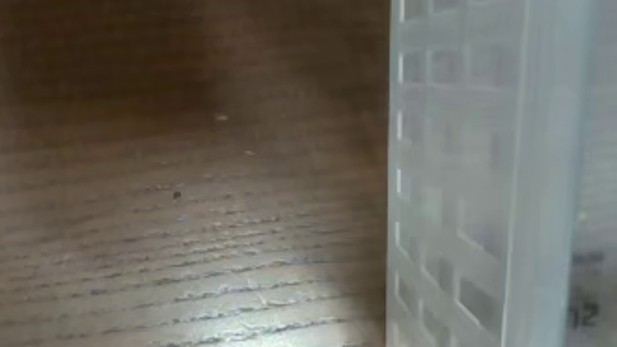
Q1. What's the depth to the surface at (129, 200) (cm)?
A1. I'd estimate 15.1 cm.

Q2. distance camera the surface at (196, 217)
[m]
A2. That's 0.156 m.

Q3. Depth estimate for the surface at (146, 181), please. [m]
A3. About 0.152 m.

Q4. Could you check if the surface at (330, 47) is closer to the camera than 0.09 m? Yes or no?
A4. no

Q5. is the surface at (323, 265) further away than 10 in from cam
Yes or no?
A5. no

